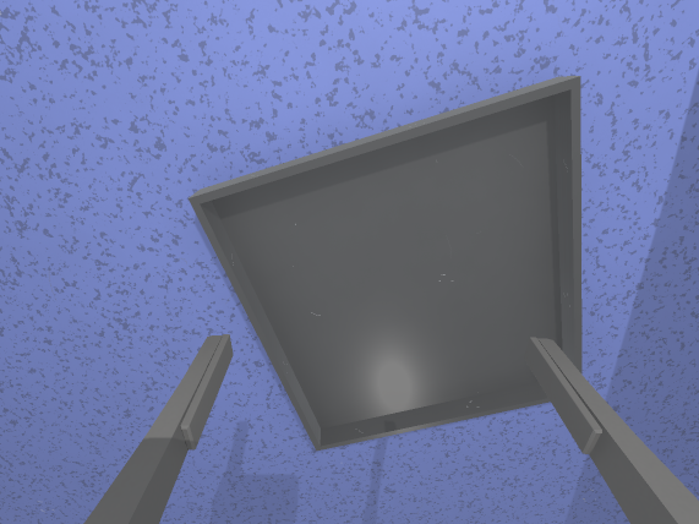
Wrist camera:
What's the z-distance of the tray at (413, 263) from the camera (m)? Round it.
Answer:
0.24 m
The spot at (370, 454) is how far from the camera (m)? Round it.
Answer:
0.33 m
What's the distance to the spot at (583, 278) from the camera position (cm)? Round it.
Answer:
25 cm
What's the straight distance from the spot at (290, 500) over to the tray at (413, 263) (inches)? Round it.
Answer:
11 in
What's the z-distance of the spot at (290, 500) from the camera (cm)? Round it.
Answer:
36 cm
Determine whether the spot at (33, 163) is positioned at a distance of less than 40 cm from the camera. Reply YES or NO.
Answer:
YES
